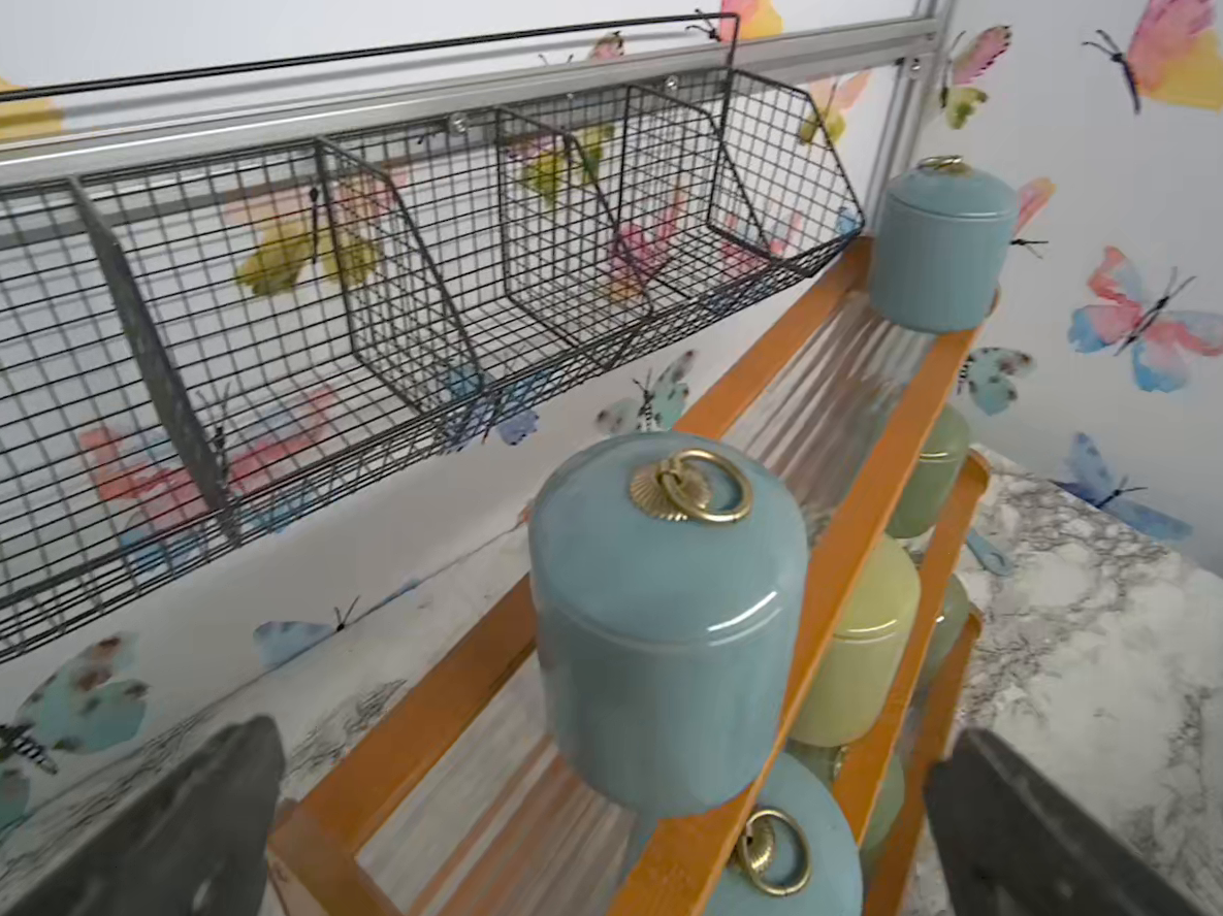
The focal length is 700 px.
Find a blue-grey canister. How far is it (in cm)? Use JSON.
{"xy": [668, 540], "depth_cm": 17.7}
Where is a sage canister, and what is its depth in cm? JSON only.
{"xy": [874, 621], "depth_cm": 32.2}
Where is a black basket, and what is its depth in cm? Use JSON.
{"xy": [22, 393], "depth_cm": 34.6}
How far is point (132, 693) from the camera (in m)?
0.463
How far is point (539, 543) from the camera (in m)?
0.187
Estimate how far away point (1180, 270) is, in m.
0.686
